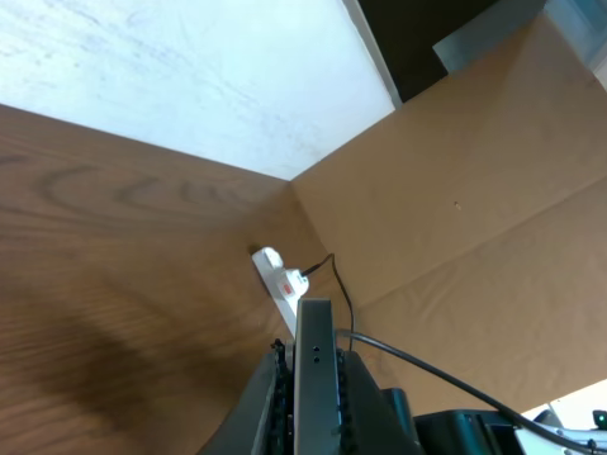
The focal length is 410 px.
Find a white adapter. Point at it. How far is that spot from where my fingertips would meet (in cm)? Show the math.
Where the fingertips would meet: pixel (319, 373), depth ≈ 9.5 cm
White adapter: pixel (288, 284), depth ≈ 72.4 cm
Ahead = object depth − fingertip depth = 72.4 − 9.5 = 62.9 cm
Right of the fingertips ≈ -6.1 cm
Down from the fingertips ≈ 6.5 cm
Distance = √(ahead² + right² + down²) = √(62.9² + (-6.1)² + 6.5²) = 63.5 cm
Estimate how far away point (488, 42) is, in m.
1.036
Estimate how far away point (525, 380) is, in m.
0.990
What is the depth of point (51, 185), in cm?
43.4
